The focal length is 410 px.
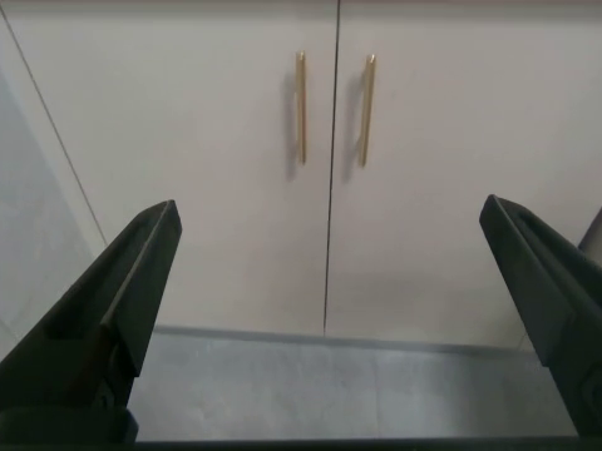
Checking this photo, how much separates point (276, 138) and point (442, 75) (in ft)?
0.740

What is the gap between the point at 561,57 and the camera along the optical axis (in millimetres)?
458

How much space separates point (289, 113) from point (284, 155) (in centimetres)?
6.6

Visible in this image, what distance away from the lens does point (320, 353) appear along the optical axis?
956 millimetres

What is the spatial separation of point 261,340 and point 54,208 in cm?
54.2

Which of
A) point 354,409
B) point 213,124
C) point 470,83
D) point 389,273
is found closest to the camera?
point 470,83

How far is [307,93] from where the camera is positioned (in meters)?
0.516

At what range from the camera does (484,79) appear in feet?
1.585

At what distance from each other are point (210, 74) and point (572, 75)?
1.427ft

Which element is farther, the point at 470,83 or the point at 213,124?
the point at 213,124

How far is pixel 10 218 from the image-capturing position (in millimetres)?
555

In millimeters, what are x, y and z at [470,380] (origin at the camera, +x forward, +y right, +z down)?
(901, 383, 351)

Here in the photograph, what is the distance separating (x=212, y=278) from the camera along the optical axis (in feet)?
2.524

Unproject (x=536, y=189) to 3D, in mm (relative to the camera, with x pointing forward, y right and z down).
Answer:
(578, 338, -51)

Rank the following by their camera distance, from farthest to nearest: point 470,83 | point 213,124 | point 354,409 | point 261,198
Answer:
point 354,409 > point 261,198 > point 213,124 > point 470,83

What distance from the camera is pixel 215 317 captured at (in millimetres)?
850

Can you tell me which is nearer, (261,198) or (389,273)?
(261,198)

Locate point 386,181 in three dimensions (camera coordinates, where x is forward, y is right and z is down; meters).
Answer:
(0.593, 0.124, -0.064)

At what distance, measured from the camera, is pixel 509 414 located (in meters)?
0.846

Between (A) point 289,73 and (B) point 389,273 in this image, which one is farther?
(B) point 389,273

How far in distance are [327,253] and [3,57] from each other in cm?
54.0

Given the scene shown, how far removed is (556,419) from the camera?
2.739 ft

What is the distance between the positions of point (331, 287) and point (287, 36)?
452 millimetres
